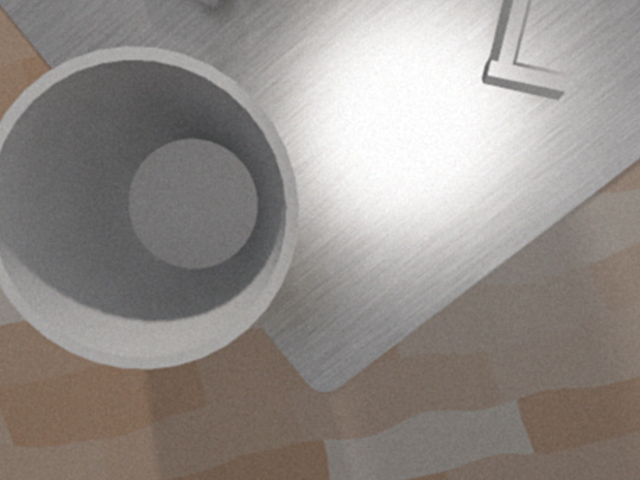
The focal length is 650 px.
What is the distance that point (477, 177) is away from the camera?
0.803 feet

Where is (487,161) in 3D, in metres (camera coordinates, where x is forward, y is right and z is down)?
(0.244, 0.062, -0.029)

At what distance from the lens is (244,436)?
0.820 feet

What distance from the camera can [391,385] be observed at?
251mm

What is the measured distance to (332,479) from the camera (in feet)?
0.829

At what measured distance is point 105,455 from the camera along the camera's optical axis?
0.248 meters

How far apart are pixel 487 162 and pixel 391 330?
7.2cm

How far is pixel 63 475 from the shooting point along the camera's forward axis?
0.814ft

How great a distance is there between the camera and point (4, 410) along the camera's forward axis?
245 millimetres

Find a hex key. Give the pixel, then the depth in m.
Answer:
(513, 27), 0.232 m

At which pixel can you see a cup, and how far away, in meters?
[138, 207], 0.236 meters

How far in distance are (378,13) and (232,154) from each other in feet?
0.241

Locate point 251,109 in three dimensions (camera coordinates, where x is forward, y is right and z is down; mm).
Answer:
(152, -16, -30)

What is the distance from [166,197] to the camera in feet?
0.776
